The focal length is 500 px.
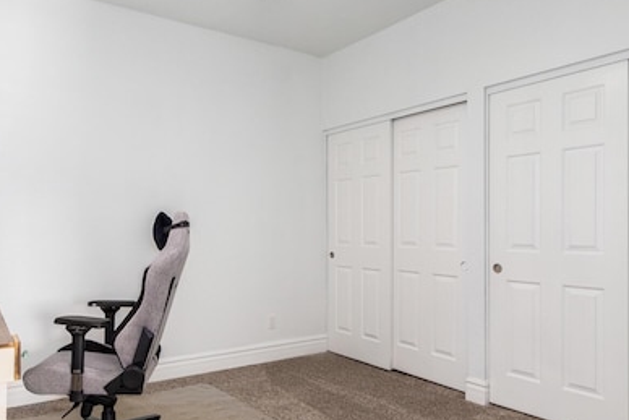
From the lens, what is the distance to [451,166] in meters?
3.76

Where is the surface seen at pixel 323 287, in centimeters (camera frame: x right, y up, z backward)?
(7, -74, -467)

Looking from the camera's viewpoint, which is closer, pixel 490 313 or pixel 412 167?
pixel 490 313

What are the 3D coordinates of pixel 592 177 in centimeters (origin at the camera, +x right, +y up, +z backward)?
(153, 17, -300)

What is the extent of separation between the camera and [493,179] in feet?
11.3

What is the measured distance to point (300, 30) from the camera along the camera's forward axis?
13.5 feet

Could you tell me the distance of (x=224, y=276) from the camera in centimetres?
402

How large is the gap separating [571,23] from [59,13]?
125 inches

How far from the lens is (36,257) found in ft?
10.1

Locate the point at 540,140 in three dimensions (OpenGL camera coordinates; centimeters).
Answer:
(134, 41, -322)

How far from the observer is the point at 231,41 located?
13.6 ft

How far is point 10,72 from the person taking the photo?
306 cm

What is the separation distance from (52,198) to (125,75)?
1.05 m

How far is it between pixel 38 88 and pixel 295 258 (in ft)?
8.13

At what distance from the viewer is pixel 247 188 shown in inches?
166

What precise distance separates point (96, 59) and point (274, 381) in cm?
268

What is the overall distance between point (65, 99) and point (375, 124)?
2417mm

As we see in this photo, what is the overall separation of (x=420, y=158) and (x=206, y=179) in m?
1.68

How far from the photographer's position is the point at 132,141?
356 centimetres

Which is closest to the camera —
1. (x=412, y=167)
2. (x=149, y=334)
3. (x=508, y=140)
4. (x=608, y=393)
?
(x=149, y=334)

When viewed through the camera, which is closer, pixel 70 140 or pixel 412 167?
pixel 70 140

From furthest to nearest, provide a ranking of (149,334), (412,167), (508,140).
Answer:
1. (412,167)
2. (508,140)
3. (149,334)
